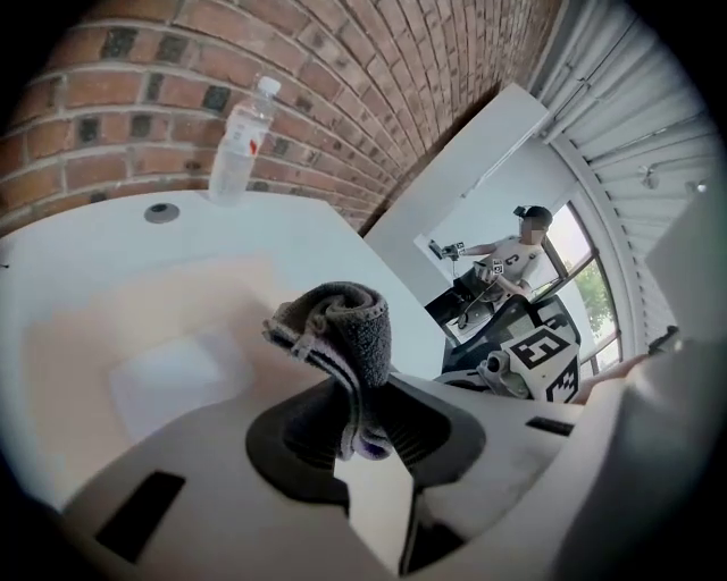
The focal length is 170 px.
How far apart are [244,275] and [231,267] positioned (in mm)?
23

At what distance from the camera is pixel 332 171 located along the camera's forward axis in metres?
0.500

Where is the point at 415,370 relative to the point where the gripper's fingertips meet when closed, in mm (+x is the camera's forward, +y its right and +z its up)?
(202, 96, -103)

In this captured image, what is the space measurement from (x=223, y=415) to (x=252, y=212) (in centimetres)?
34.1

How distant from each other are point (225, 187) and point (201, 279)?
0.590 feet

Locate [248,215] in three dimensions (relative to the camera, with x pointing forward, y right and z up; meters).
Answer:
(0.281, -0.220, 0.148)

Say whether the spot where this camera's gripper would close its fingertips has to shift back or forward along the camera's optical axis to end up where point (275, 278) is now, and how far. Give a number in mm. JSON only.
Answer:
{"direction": "forward", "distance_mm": 136}

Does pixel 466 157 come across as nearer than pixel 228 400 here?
No

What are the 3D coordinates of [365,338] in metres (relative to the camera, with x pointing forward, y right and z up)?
(0.074, 0.001, -0.021)

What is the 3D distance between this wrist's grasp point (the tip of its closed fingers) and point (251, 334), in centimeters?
15.1

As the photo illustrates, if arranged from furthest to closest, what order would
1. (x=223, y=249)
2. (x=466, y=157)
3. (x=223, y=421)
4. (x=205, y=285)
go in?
(x=466, y=157) → (x=223, y=249) → (x=205, y=285) → (x=223, y=421)

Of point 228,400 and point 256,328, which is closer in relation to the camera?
point 228,400

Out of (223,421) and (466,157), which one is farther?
(466,157)

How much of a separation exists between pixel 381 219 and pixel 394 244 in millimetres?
176

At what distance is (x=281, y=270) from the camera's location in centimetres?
26.1

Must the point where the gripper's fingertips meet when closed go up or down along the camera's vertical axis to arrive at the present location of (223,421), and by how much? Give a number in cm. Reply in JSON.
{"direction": "down", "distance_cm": 6.4}

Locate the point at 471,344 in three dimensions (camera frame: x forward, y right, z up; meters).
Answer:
(0.765, 0.557, -0.271)

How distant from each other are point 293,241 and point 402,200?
2.681 feet

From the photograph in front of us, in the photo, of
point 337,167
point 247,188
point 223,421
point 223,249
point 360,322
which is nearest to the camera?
point 360,322

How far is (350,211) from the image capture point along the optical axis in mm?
819

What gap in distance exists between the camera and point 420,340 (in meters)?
0.388

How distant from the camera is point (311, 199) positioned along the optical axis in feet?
1.627

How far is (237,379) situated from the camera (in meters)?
0.138

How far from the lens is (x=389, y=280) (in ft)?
1.543

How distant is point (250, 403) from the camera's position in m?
0.132

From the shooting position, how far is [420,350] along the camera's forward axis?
14.41 inches

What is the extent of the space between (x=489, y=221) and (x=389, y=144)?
1.613 metres
